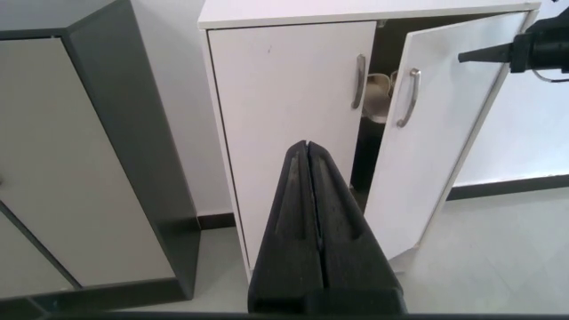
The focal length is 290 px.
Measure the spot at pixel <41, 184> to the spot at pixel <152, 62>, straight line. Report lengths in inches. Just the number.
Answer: 13.2
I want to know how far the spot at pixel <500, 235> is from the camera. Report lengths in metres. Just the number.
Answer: 0.973
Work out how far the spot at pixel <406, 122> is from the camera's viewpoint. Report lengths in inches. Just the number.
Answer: 19.6
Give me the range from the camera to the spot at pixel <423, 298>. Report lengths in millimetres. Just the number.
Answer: 829
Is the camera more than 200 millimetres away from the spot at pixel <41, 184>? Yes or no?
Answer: Yes
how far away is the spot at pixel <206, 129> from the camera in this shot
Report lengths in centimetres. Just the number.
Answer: 78.4
